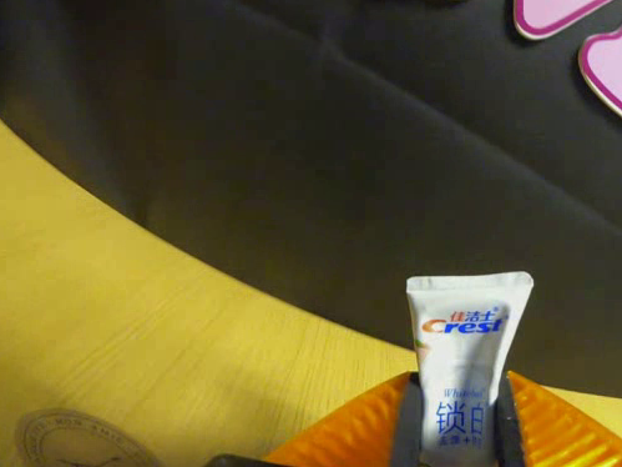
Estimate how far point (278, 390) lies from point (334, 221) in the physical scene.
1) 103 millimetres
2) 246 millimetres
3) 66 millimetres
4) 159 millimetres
4)
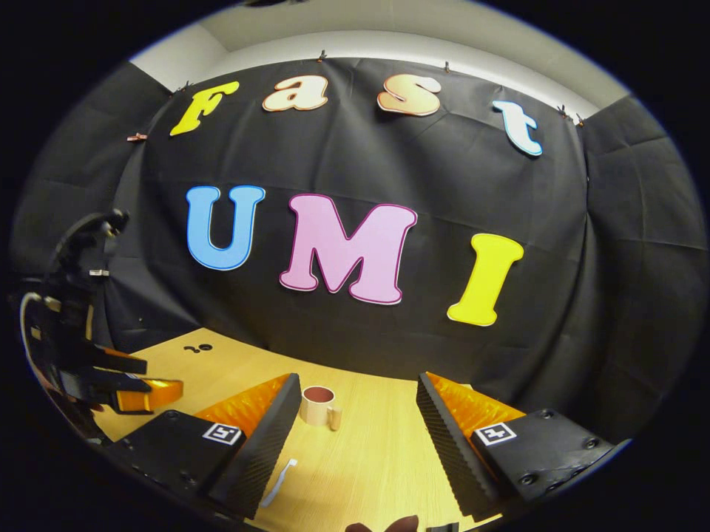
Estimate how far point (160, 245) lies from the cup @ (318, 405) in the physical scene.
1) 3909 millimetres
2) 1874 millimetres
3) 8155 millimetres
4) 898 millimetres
4)
